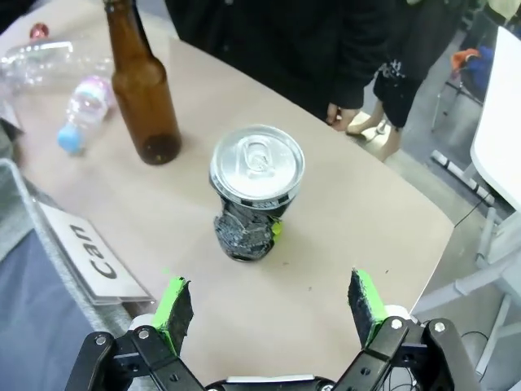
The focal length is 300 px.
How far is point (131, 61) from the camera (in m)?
0.214
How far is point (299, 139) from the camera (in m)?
0.354
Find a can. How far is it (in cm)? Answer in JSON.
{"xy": [257, 160], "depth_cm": 17.4}
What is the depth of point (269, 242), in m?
0.257
